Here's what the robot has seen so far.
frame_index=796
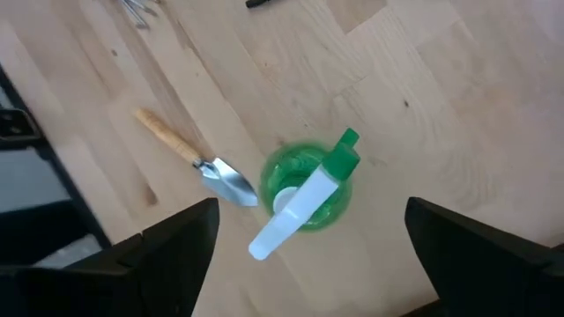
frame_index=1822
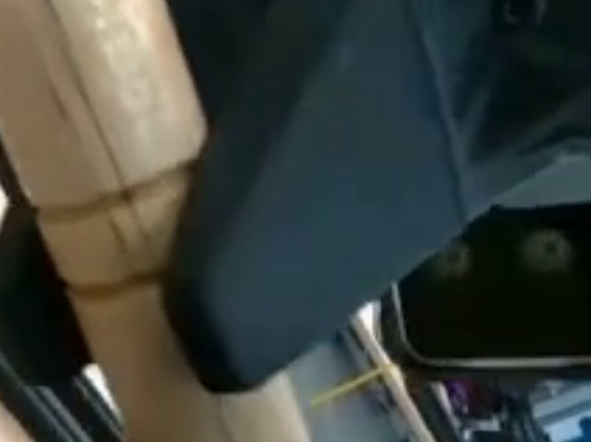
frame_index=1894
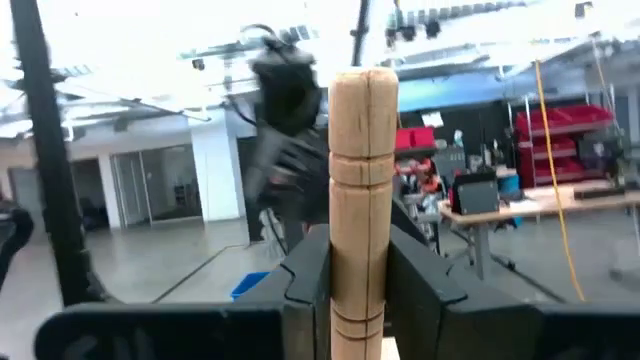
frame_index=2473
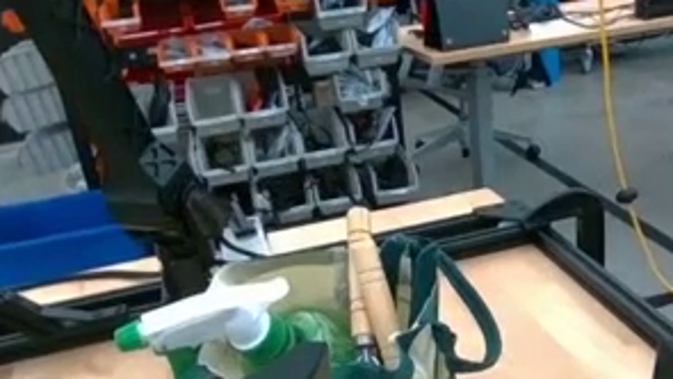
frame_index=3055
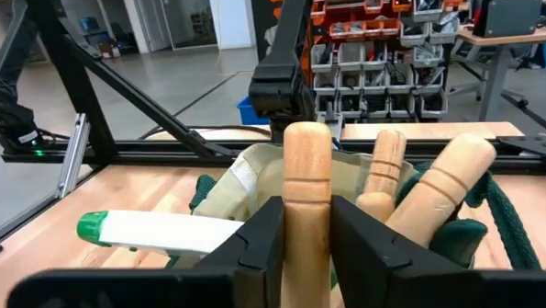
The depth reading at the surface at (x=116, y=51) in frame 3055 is 570.6 cm.
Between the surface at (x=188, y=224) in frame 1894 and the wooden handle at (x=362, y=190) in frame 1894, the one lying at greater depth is the surface at (x=188, y=224) in frame 1894.
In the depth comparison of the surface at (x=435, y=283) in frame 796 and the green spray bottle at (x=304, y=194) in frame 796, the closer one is the surface at (x=435, y=283) in frame 796.
